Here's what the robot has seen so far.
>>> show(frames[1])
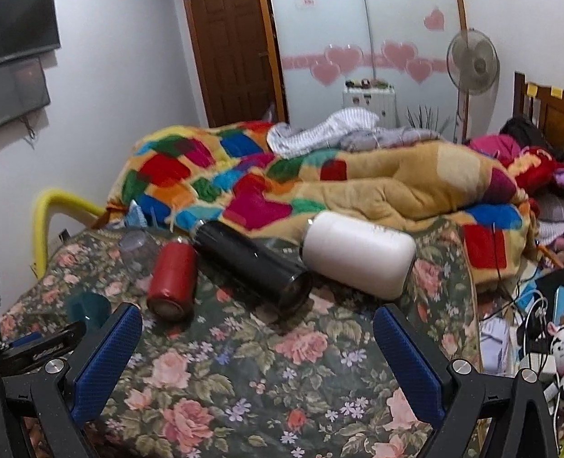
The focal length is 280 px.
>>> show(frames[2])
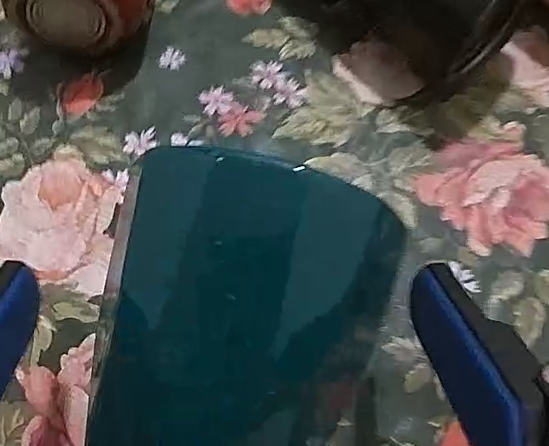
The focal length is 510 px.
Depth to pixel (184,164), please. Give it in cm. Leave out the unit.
10.6
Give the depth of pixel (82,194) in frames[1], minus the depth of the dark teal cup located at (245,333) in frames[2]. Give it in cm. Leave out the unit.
122.4
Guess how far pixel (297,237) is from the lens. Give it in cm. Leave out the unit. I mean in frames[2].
10.2
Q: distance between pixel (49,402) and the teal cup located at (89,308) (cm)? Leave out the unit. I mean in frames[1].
32.6
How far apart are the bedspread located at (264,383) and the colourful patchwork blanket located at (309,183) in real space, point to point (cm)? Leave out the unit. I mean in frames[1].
59.9
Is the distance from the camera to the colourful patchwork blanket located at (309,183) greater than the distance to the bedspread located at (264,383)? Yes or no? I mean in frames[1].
yes
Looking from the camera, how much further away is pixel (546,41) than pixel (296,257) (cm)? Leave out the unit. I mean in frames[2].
10.4
